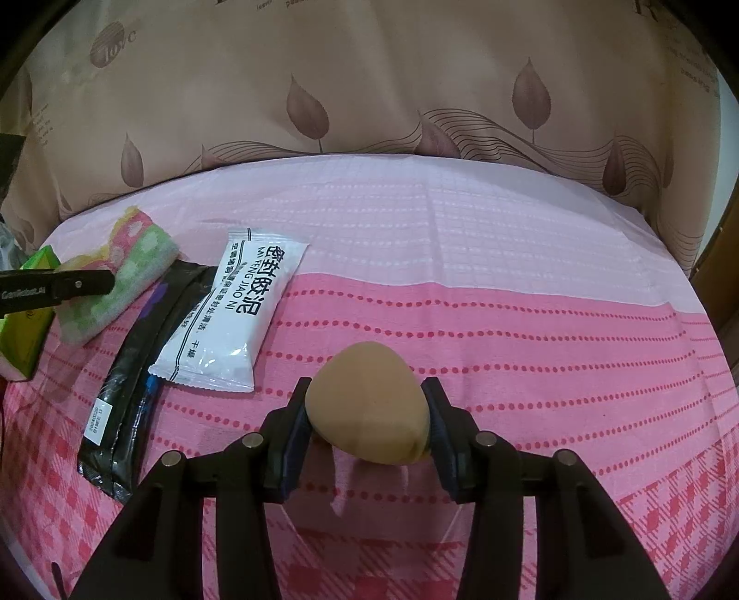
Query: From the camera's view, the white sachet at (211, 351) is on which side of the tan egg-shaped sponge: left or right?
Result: left
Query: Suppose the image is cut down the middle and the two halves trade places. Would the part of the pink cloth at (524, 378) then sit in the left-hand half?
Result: yes
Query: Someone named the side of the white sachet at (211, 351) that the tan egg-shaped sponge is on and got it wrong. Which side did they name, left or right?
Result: left
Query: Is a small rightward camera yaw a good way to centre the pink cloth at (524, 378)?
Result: yes
